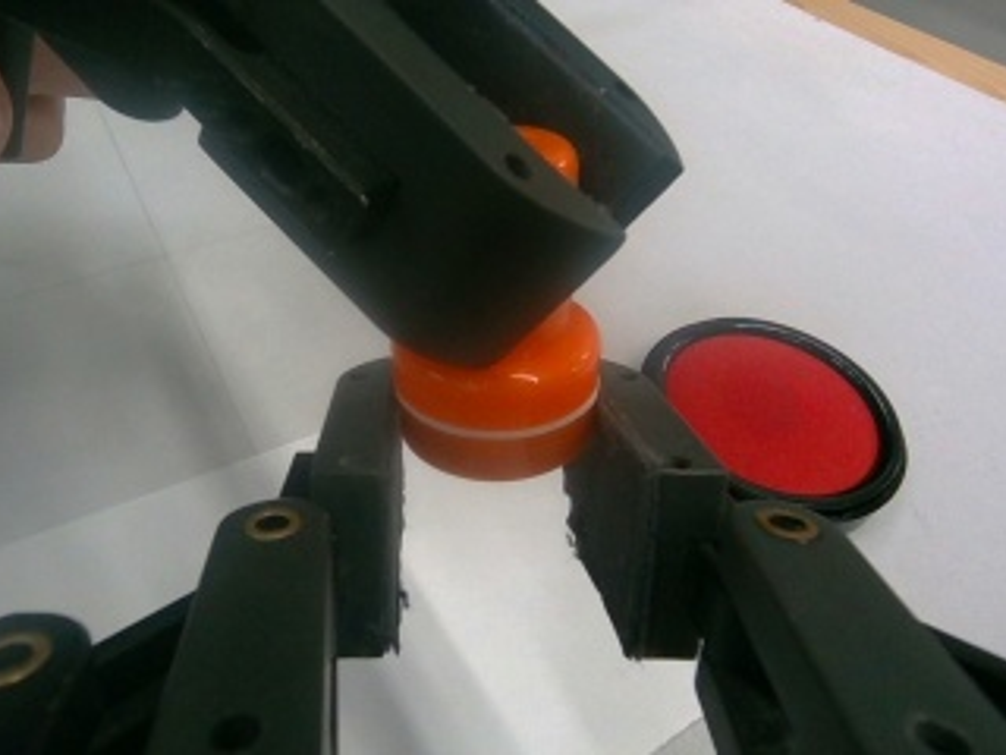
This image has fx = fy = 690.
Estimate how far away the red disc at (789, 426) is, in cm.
17.9
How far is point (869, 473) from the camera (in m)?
0.170
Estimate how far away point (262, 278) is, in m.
0.227
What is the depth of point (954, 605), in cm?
16.0
